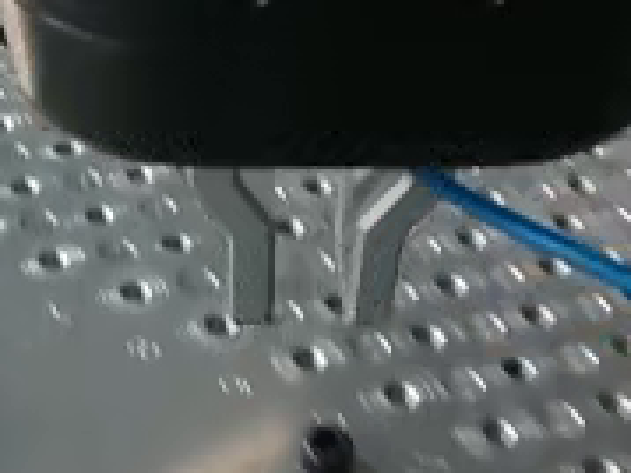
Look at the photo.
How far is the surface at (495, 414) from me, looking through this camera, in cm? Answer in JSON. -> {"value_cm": 21}
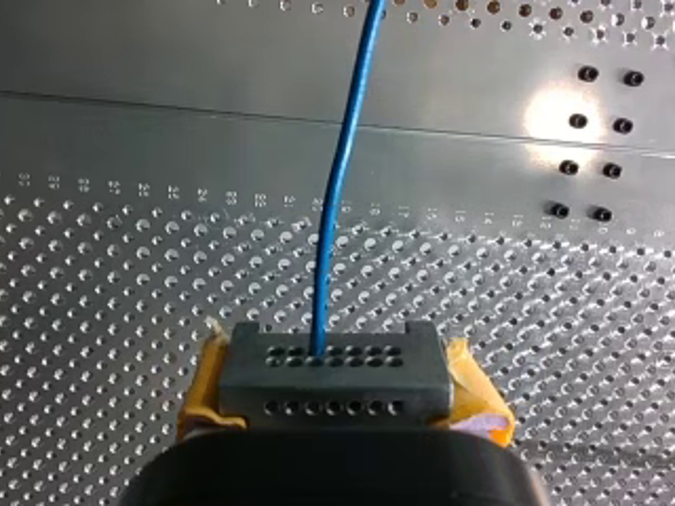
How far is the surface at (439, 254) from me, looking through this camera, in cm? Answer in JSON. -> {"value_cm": 45}
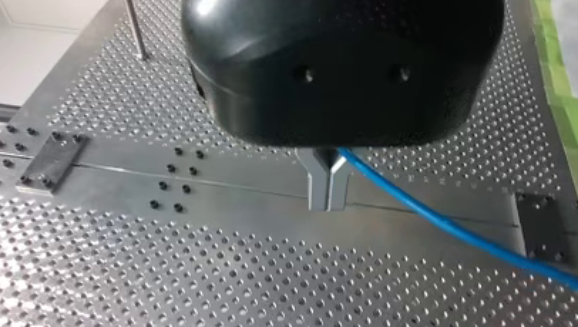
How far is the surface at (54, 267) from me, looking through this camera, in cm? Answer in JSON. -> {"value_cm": 48}
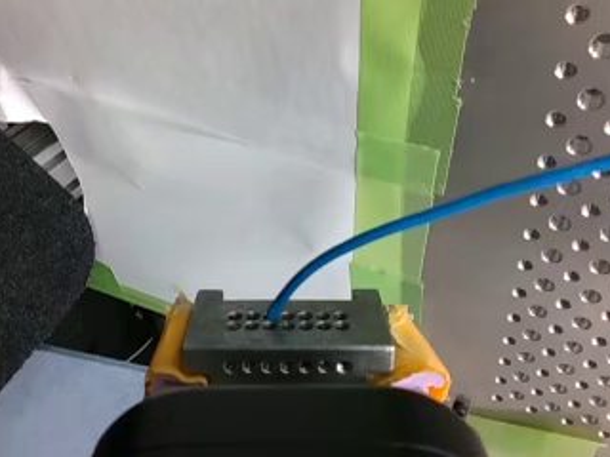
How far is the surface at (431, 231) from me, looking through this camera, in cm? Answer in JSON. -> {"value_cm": 29}
